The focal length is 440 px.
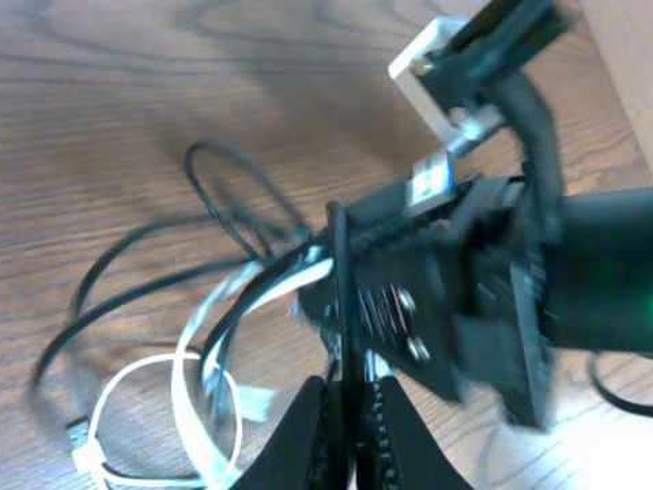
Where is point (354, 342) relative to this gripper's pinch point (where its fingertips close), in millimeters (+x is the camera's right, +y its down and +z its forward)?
(2, -11, 8)

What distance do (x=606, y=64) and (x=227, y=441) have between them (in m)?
0.82

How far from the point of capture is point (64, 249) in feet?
0.94

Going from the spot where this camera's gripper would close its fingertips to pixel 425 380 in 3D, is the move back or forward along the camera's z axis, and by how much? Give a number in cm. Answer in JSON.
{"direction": "forward", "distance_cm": 5.9}

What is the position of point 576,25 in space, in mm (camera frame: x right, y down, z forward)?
(415, -366, 705)

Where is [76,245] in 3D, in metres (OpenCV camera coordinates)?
(-0.159, 0.000, 0.290)

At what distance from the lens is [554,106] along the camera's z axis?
609mm

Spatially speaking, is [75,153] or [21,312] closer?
[21,312]

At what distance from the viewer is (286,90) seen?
1.299 ft

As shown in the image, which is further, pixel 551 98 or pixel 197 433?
pixel 551 98

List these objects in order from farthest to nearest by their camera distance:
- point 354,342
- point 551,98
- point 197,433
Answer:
point 551,98, point 197,433, point 354,342

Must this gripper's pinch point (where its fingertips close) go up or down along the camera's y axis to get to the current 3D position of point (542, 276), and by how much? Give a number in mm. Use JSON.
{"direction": "up", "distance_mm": 24}

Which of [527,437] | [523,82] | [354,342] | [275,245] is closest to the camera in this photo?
[354,342]

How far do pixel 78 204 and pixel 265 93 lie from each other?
0.18m

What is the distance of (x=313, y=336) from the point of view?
351 mm

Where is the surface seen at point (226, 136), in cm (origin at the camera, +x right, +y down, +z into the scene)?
(-7.9, -8.6, 35.8)

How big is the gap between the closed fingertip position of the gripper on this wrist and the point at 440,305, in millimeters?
54

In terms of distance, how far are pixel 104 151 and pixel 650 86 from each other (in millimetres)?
796

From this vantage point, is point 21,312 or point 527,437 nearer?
point 21,312

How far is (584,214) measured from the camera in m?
0.14

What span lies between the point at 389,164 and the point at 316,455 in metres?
0.39

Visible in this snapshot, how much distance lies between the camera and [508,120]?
0.13 meters

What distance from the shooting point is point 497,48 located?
124mm

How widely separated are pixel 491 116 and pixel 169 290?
24.8 cm

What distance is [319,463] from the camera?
0.07 m

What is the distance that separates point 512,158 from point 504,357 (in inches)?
18.11

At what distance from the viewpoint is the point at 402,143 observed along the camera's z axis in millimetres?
448
